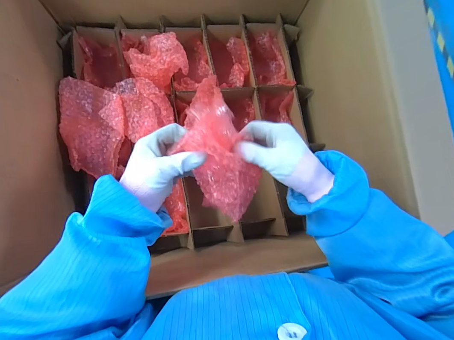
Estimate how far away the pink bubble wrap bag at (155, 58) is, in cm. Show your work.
Edges: (140, 39), (169, 89)
True size ≈ 11.4 cm
Size in pixels = √((169 - 140)² + (89 - 39)²) = 58 px
Focal length ≈ 240 px
Depth = focal length · true size / size in pixels = 240 · 11.4 / 58 = 47.2 cm
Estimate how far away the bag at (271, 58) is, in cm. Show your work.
Edges: (265, 32), (277, 84)
True size ≈ 13.2 cm
Size in pixels = √((277 - 265)² + (84 - 32)²) = 53 px
Depth = focal length · true size / size in pixels = 240 · 13.2 / 53 = 59.8 cm
